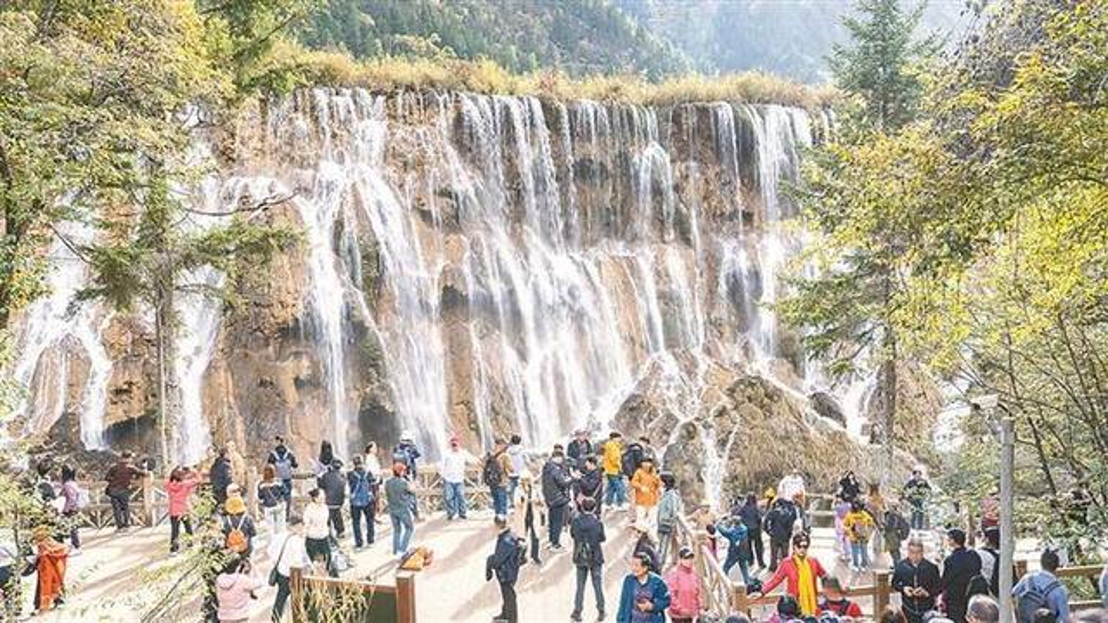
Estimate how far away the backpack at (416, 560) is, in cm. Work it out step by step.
Opposite edges: (400, 569), (432, 550)
True span ≈ 41.0 cm
Span in the image = sqrt((432 - 400)^2 + (569 - 550)^2) = 37 px
Focal length ≈ 970 px
Depth = focal length * true span / span in the image = 970 * 41.0 / 37 = 1074.9 cm
